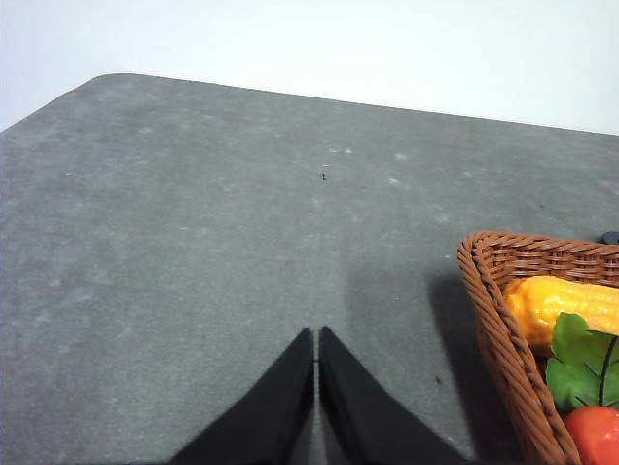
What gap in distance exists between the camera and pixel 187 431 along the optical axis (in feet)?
0.74

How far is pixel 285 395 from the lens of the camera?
0.09 metres

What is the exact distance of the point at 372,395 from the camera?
0.288 feet

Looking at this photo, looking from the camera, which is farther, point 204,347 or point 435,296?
point 435,296

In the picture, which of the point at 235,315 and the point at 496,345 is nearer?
the point at 496,345

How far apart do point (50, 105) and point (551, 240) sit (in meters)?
0.59

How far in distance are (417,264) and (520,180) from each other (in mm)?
256

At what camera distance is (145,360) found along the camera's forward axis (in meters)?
0.26

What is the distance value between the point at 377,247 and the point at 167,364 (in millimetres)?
200

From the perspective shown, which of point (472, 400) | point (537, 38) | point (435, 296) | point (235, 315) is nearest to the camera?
point (472, 400)

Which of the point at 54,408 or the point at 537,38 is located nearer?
the point at 54,408

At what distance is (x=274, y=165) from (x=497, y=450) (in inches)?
14.02

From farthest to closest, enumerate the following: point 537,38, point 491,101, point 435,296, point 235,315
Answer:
1. point 491,101
2. point 537,38
3. point 435,296
4. point 235,315

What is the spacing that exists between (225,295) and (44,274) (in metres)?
0.12

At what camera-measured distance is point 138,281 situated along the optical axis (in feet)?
1.04

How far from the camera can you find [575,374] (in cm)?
21.8

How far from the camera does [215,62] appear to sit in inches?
27.90

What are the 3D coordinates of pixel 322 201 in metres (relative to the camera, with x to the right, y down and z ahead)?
(0.013, -0.031, 0.444)

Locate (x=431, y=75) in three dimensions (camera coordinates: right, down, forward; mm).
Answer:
(197, -252, 708)

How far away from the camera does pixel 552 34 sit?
66.7 centimetres

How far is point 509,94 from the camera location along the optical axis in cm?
72.0

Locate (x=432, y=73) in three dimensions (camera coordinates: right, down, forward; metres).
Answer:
(0.197, -0.255, 0.706)

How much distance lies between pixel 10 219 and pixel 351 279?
0.28 m
